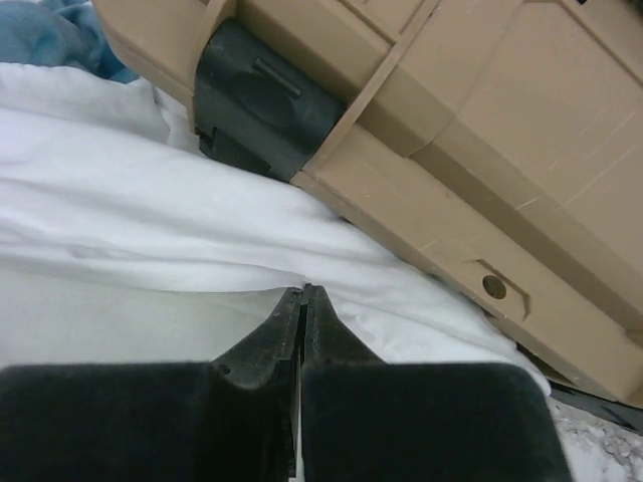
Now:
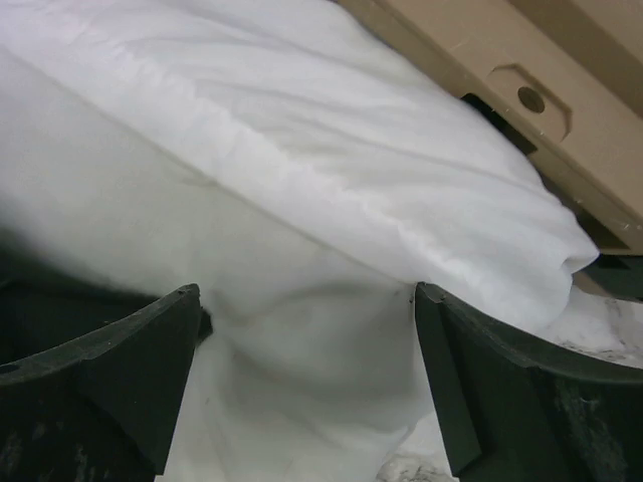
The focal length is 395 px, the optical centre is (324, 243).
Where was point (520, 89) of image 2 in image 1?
[486, 278]
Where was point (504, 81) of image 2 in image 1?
[471, 274]
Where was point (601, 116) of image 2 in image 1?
[554, 299]
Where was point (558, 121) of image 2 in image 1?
[518, 304]
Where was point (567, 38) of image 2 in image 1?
[524, 240]
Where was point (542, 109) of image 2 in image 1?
[503, 296]
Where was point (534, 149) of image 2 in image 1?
[496, 319]
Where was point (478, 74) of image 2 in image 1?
[447, 270]
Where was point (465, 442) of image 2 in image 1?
on the gripper
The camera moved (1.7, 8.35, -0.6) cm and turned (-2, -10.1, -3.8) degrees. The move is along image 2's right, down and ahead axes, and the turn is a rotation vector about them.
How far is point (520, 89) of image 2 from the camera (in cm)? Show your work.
Match in image 1: (486, 278)
Lens distortion: small
Without the rotation = (486, 278) rotated by (2, 10.1, 3.8) degrees = (571, 281)
Disparity in y = 281 - 89 = 192 px
Pixels from centre = 281 - 243 = 38 px
Depth = (focal length * move down - pixels from centre * move ahead) / disparity = (395 * 8.35 - 38 * (-0.6)) / 192 = (3298.25 - (-22.8)) / 192 = 3321.05 / 192 = 17.3 cm
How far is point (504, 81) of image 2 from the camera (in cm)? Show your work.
Match in image 1: (471, 274)
Lens distortion: small
Without the rotation = (471, 274) rotated by (2, 10.1, 3.8) degrees = (554, 275)
Disparity in y = 275 - 81 = 194 px
Pixels from centre = 275 - 243 = 32 px
Depth = (focal length * move down - pixels from centre * move ahead) / disparity = (395 * 8.35 - 32 * (-0.6)) / 194 = (3298.25 - (-19.2)) / 194 = 3317.45 / 194 = 17.1 cm
